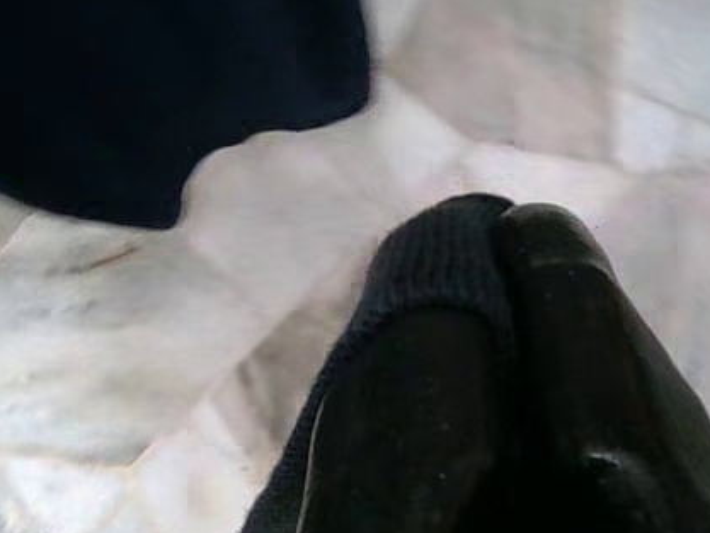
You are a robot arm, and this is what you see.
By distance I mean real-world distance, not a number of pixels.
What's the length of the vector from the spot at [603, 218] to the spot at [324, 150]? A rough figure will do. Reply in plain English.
approx 321 mm
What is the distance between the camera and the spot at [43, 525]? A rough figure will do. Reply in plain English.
Estimated at 699 mm.
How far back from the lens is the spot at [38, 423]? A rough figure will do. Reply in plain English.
Its depth is about 744 mm.
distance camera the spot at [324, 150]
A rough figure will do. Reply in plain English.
800 mm from the camera.
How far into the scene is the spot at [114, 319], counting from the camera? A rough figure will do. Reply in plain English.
It's about 771 mm away.
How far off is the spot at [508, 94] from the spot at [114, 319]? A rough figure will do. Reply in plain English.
roughly 507 mm
